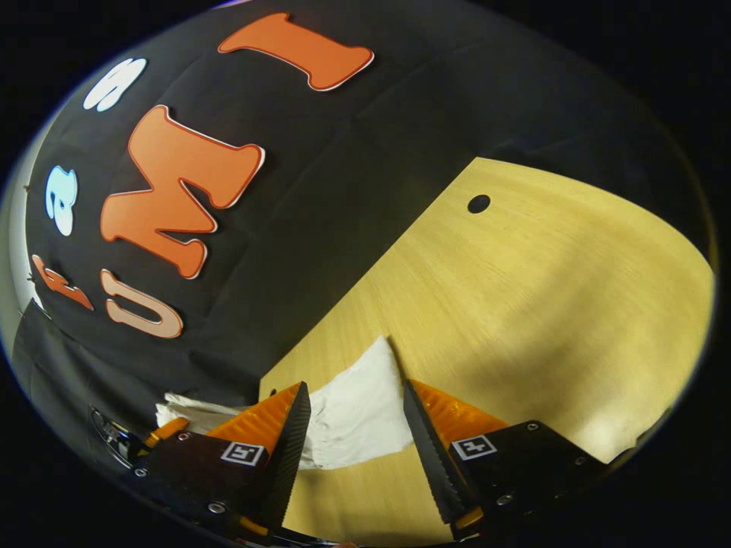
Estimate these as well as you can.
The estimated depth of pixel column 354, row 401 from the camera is 37 centimetres.
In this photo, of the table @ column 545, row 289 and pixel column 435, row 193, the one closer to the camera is the table @ column 545, row 289.
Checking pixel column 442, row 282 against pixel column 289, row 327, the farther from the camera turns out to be pixel column 289, row 327.
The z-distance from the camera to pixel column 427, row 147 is 45 centimetres.
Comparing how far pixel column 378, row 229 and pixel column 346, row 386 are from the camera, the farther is pixel column 378, row 229.
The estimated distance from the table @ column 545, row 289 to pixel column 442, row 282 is 18 centimetres.
